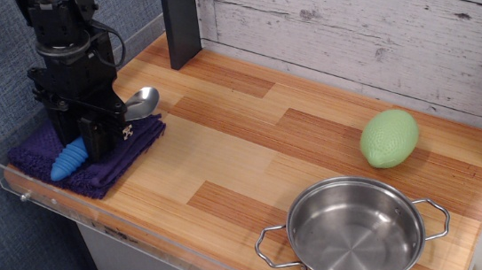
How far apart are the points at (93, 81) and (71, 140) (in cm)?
7.4
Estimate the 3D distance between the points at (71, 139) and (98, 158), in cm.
4.0
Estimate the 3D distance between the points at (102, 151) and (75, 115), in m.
0.038
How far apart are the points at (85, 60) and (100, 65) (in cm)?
1.7
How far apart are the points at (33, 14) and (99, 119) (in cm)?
9.2
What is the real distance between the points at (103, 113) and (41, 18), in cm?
8.5
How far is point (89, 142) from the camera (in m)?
0.445
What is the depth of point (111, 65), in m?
0.440
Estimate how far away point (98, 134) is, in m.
0.433
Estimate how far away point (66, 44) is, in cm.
39.5
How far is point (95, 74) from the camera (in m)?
0.428
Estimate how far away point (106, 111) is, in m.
0.418
